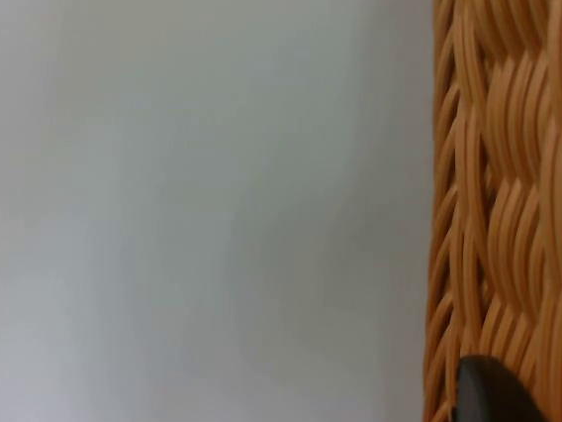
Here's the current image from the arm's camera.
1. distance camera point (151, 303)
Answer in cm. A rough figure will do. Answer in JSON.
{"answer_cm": 23}
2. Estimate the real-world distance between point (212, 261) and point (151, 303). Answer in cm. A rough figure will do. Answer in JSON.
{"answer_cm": 3}
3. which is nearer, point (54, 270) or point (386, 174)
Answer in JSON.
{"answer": "point (54, 270)"}
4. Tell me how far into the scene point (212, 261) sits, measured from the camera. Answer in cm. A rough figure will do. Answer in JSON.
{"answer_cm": 24}
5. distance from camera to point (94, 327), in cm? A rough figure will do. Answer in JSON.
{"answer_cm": 22}
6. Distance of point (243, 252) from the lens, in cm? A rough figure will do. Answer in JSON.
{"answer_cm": 25}
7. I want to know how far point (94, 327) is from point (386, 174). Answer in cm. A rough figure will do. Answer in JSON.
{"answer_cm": 15}
